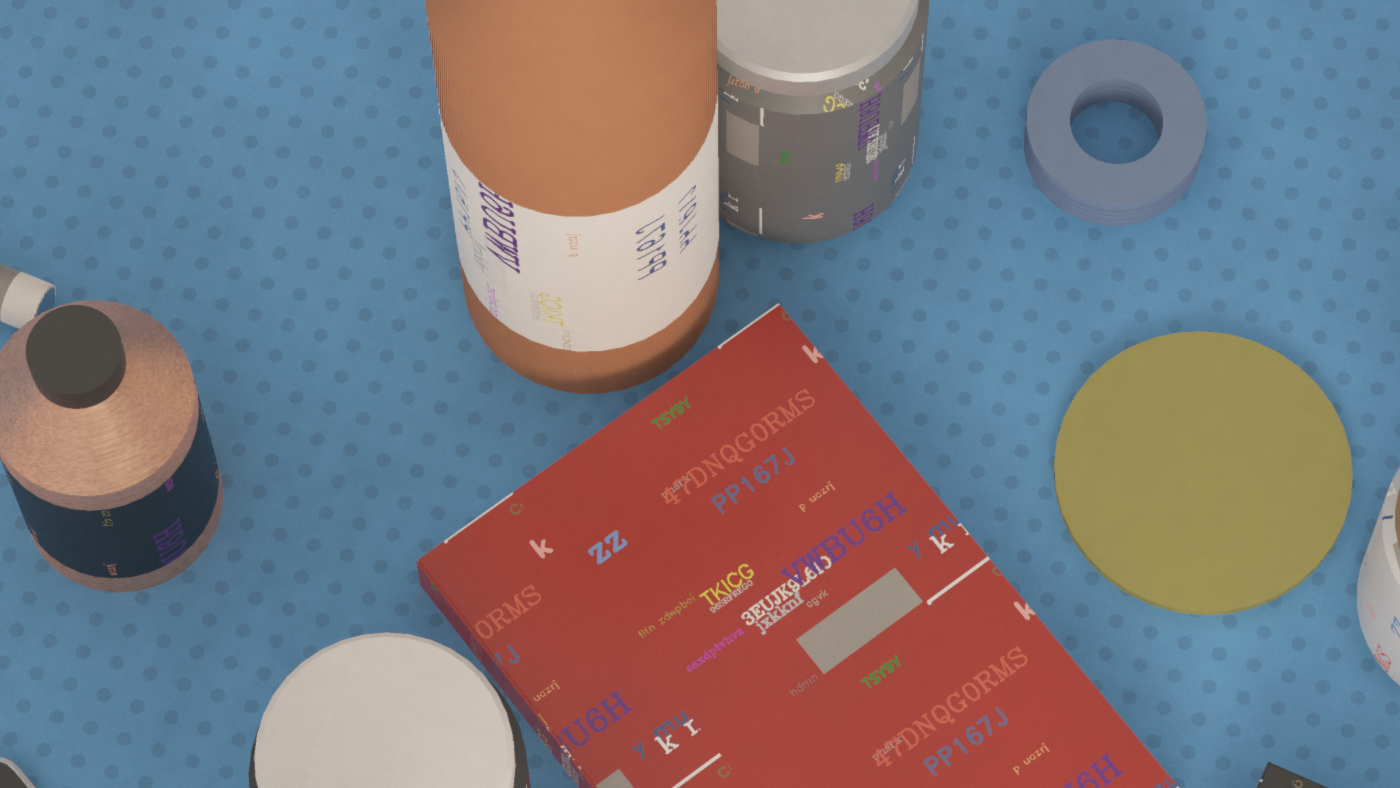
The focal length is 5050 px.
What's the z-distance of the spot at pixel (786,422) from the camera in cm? 168 cm
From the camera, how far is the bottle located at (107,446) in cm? 159 cm
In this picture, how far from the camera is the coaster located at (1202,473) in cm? 170 cm
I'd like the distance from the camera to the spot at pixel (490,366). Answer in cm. 172 cm
